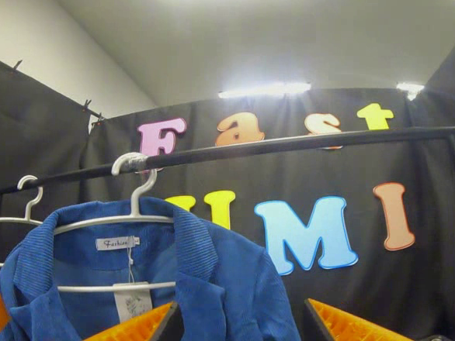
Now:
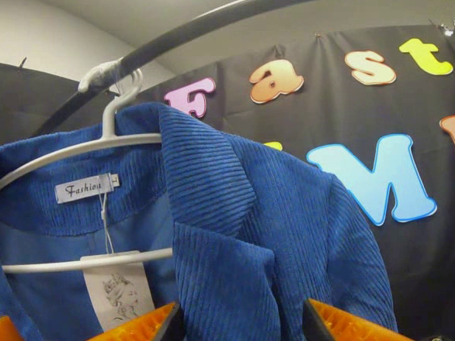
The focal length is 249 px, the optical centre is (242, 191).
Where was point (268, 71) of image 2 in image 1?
[235, 122]
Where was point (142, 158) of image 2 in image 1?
[155, 230]
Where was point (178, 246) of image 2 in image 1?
[180, 284]
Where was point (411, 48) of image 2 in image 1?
[368, 113]
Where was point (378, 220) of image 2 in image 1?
[306, 266]
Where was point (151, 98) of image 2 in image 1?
[126, 126]
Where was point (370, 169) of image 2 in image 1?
[305, 225]
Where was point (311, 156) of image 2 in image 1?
[258, 209]
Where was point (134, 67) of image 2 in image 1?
[153, 165]
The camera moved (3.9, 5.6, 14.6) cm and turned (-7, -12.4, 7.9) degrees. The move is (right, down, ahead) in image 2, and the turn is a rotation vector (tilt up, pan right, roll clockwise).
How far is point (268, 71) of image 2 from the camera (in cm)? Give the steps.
Match in image 1: (235, 122)
Lens distortion: too large to triangulate
Estimated depth ≈ 93.3 cm
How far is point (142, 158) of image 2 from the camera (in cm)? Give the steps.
Match in image 1: (155, 230)
Lens distortion: too large to triangulate
Estimated depth ≈ 17.8 cm
